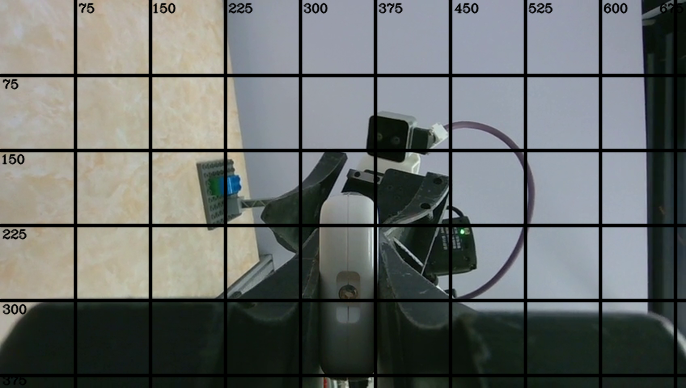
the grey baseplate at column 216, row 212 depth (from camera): 0.685 m
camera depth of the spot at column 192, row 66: 0.661 m
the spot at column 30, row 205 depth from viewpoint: 0.347 m
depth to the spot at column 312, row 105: 0.886 m
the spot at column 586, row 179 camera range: 0.820 m
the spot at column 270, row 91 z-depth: 0.895 m
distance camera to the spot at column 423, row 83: 0.841 m
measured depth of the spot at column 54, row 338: 0.032 m
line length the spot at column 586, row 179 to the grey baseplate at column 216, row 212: 0.838 m
